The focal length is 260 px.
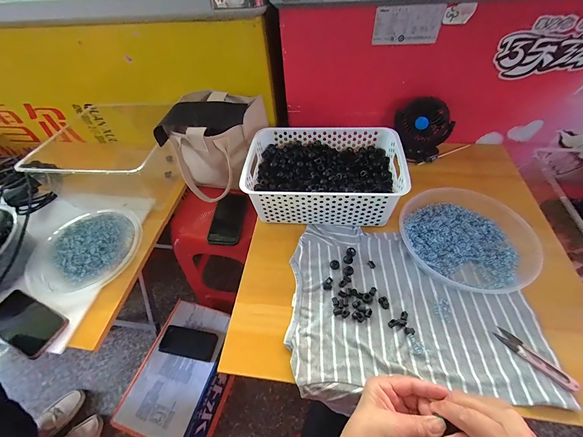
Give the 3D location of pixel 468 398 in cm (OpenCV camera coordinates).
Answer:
(19.0, 19.3, 28.2)

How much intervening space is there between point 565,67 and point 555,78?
0.04m

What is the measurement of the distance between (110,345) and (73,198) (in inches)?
23.61

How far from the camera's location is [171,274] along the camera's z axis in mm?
1089

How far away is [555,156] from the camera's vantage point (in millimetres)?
670

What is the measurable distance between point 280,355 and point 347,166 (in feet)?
1.32

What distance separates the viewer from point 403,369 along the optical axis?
38.5 centimetres

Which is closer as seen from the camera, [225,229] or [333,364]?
[333,364]

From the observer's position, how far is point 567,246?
59.3 centimetres

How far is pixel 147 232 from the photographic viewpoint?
0.62 meters

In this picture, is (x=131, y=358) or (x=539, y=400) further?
(x=131, y=358)

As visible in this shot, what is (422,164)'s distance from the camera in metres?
0.66

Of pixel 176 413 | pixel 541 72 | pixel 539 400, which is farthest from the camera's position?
pixel 176 413

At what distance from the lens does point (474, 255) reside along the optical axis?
0.48 meters

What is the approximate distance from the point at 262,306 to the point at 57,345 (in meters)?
0.39

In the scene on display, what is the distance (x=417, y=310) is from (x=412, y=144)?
0.42 metres

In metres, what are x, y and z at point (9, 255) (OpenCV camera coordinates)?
(-0.573, 0.075, 0.534)

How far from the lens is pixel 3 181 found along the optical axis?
68.1 cm

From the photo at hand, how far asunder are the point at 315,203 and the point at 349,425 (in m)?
0.33

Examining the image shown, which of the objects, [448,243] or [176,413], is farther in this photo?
[176,413]

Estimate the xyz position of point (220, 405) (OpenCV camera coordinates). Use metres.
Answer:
(-0.222, 0.586, 0.825)

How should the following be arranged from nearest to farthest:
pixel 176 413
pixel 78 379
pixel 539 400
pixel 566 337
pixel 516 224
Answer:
pixel 539 400 < pixel 566 337 < pixel 516 224 < pixel 176 413 < pixel 78 379

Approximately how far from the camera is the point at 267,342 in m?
0.43
